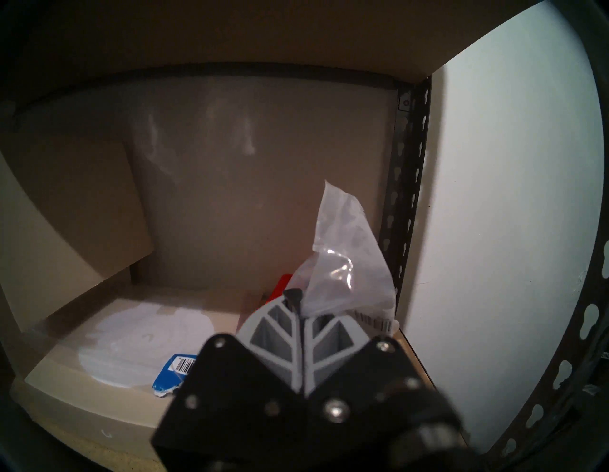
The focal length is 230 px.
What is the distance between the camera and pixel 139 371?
0.164 metres

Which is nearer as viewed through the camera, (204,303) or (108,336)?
(108,336)

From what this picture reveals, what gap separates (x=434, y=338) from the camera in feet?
1.452

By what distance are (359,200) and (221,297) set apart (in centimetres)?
25.8

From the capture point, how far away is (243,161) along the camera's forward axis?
1.185ft

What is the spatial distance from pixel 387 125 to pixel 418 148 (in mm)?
61

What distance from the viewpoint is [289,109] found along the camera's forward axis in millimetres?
340

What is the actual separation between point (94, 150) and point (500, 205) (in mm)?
649

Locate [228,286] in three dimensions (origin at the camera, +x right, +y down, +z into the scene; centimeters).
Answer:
(-13.5, 9.4, 41.5)

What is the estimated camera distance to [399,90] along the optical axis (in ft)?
1.052

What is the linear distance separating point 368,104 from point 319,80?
8.2 cm

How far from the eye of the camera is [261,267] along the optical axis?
405mm

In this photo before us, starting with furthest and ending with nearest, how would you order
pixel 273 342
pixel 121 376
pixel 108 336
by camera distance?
pixel 108 336 → pixel 121 376 → pixel 273 342

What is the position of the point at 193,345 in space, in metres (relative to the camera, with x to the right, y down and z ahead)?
(-0.104, 0.105, 0.206)

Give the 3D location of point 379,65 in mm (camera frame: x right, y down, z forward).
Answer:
(100, -221, 274)

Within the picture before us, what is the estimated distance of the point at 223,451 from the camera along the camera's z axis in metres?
0.041

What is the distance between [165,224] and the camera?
1.263ft

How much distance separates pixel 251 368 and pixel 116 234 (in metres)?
0.309

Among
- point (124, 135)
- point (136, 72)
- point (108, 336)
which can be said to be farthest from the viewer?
point (124, 135)

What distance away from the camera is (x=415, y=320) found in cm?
43.1

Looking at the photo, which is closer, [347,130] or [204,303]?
[204,303]

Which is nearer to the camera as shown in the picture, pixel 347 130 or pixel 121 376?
pixel 121 376

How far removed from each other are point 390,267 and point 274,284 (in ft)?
0.667
